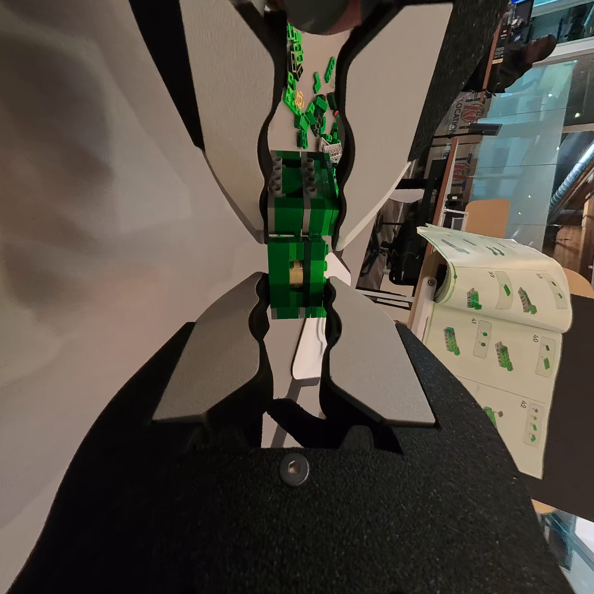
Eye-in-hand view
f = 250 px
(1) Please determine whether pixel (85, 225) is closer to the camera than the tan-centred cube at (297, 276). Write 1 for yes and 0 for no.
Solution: 0
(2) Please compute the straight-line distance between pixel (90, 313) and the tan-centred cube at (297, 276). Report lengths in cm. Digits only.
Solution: 13.4
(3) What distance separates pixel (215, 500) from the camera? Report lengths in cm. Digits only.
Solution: 4.5
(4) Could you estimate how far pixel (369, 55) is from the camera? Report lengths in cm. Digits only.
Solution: 7.1
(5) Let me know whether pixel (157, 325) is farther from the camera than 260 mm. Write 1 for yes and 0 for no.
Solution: 0
